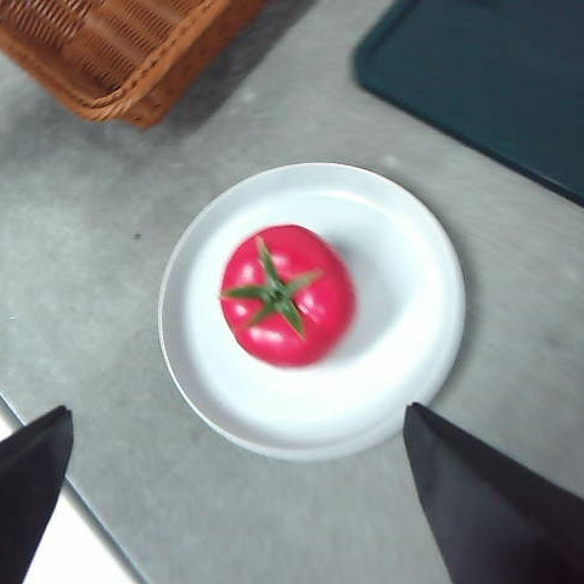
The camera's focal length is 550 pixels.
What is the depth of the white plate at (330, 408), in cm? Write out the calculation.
Physical span ≈ 18.4 cm
Opposite edges: (203, 418), (419, 202)
Span in pixels = √((419 - 203)² + (418 - 202)²) = 305 px
Depth = focal length · physical span / span in pixels = 550 · 18.4 / 305 = 33.2 cm
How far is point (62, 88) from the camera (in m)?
0.398
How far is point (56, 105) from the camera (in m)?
0.481
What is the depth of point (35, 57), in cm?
42.3
